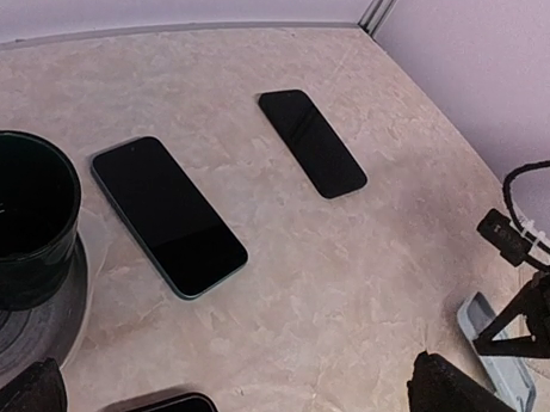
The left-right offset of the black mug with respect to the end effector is 15 cm left.
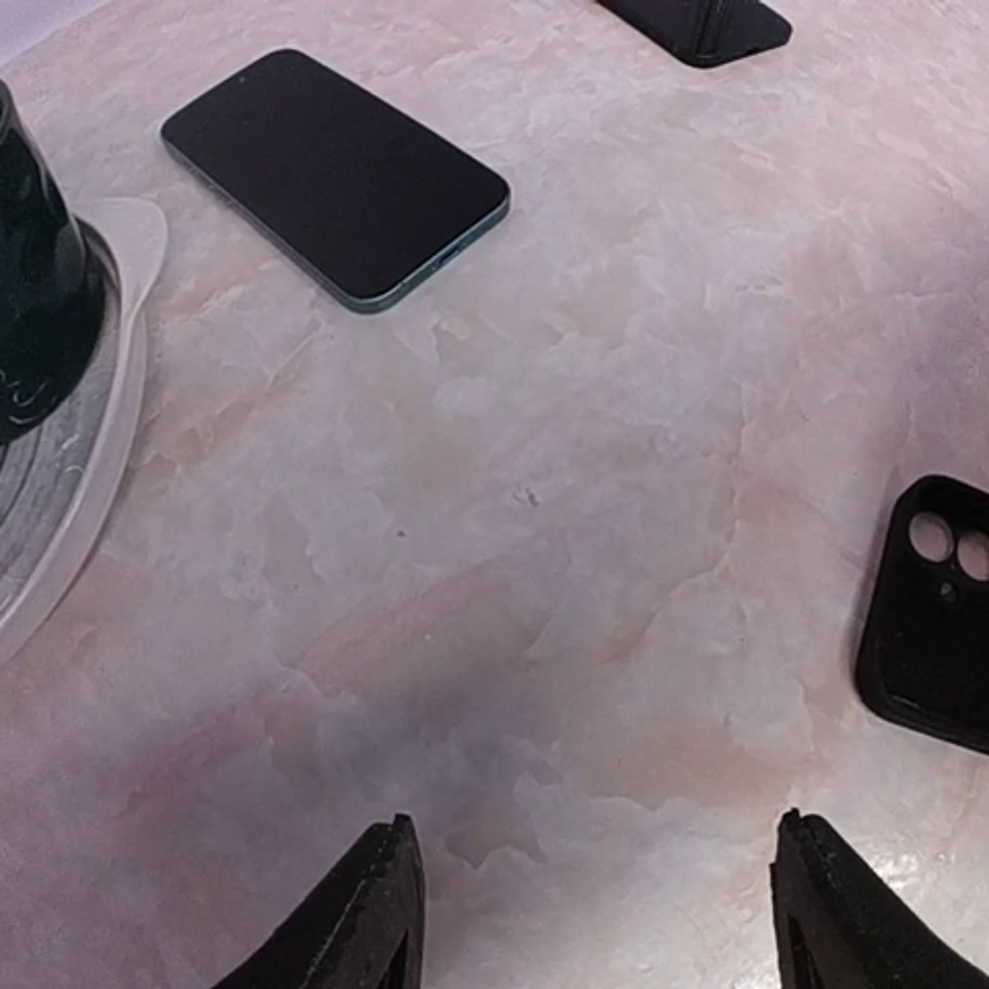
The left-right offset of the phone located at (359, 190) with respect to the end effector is 8 cm left.
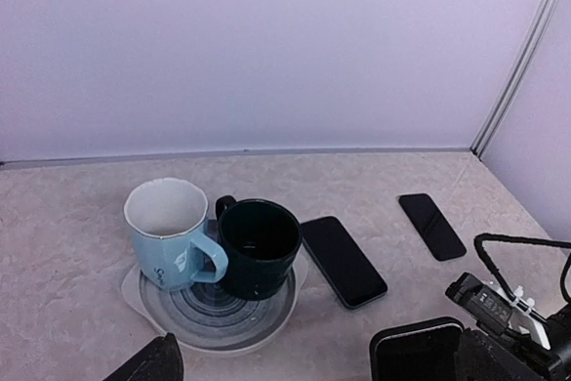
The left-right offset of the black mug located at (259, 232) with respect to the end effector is 6 cm left.
